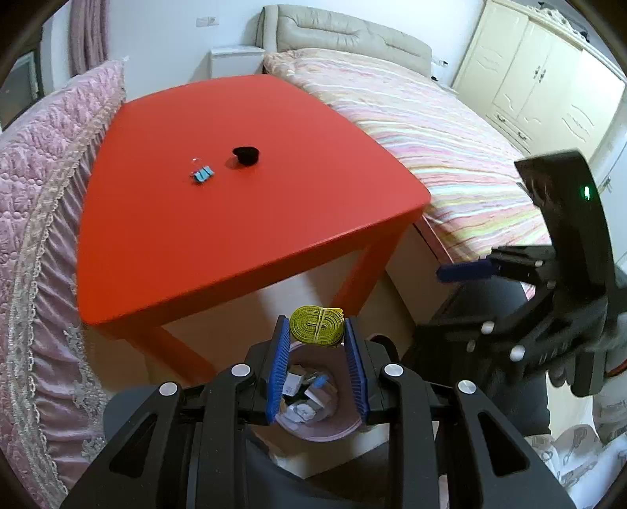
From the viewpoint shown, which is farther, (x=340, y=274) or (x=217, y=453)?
(x=340, y=274)

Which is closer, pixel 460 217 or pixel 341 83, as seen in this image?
pixel 460 217

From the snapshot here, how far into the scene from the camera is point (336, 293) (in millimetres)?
760

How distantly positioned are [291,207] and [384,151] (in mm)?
254

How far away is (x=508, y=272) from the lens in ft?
0.497

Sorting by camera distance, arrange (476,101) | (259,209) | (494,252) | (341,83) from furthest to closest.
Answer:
1. (476,101)
2. (341,83)
3. (259,209)
4. (494,252)

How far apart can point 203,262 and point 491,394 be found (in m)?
0.367

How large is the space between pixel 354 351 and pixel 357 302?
1.836 ft

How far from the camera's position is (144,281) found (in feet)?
0.644

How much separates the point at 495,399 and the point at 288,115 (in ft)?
1.963

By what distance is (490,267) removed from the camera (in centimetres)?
16.6

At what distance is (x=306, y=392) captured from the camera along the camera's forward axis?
1.726 feet

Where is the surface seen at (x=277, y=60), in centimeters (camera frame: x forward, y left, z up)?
(112.8, 22.3, 119.6)

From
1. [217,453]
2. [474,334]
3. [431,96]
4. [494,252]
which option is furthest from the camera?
[431,96]

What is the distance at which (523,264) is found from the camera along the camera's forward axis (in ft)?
0.452

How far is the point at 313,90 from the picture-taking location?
80.4 centimetres

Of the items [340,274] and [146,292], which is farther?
[340,274]

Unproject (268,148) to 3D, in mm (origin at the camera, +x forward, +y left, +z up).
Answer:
(354, 71, 167)

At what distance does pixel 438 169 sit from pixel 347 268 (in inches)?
17.31

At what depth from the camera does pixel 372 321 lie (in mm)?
710

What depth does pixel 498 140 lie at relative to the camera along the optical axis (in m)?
1.172

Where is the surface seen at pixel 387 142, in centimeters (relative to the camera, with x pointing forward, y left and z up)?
(58.6, -19.7, 30.4)

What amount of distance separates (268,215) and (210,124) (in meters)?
0.279
